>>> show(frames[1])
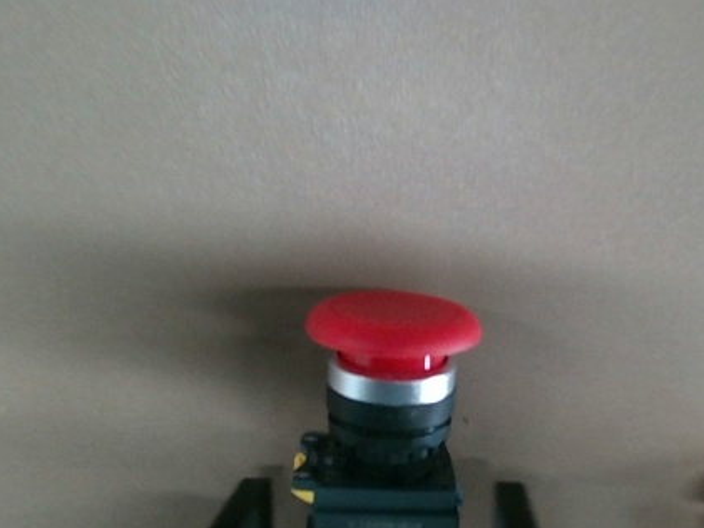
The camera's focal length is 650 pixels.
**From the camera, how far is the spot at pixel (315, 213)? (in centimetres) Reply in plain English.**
15.8 centimetres from the camera.

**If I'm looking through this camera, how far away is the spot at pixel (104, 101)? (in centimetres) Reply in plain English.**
Estimated at 15.6 centimetres.

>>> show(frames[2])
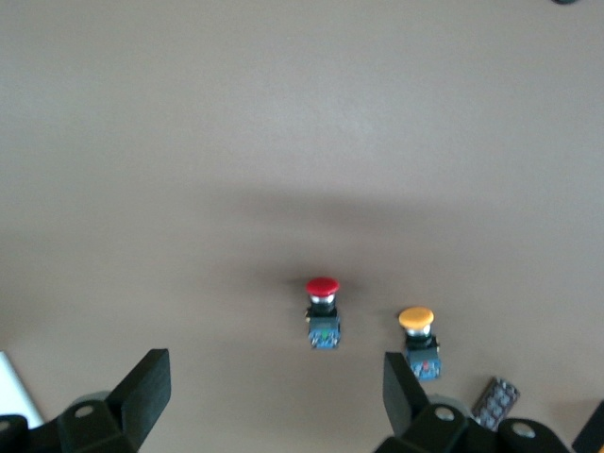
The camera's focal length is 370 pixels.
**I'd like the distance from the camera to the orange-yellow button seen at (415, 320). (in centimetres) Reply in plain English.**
Somewhere near 41.3 centimetres.

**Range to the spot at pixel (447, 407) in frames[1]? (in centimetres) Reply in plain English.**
That's 14.3 centimetres.

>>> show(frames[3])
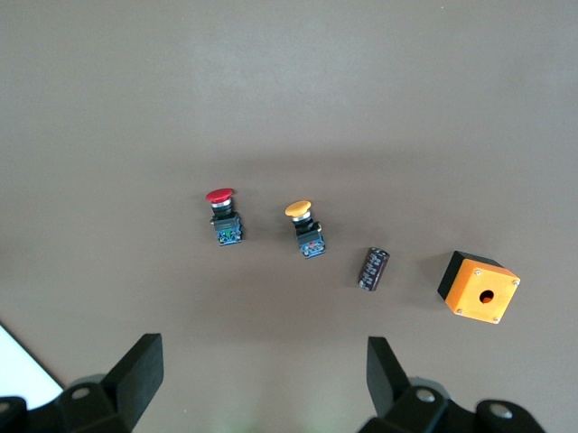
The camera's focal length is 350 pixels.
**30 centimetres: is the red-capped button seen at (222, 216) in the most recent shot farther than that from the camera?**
yes

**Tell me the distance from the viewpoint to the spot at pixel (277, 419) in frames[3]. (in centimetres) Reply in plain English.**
Its depth is about 64.6 centimetres.

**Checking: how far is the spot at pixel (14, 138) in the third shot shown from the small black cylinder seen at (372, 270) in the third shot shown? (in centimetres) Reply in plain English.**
Somewhere around 55.0 centimetres.

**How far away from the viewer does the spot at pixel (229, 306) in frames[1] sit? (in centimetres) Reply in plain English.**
That's 16.2 centimetres.

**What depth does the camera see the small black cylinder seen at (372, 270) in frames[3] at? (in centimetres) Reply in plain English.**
About 52.5 centimetres.

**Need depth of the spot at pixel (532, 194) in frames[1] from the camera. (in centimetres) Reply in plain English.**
15.7 centimetres from the camera.

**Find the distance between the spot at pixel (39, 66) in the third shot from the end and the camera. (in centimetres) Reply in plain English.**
Approximately 15.6 centimetres.

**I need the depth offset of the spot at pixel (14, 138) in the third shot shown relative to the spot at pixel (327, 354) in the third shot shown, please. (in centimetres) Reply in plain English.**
-10.9 centimetres.

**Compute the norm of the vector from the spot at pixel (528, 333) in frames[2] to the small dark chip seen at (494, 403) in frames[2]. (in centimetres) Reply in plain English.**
approx 9.2 centimetres

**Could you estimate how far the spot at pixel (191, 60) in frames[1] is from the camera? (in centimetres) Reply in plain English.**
The depth is 15.5 centimetres.

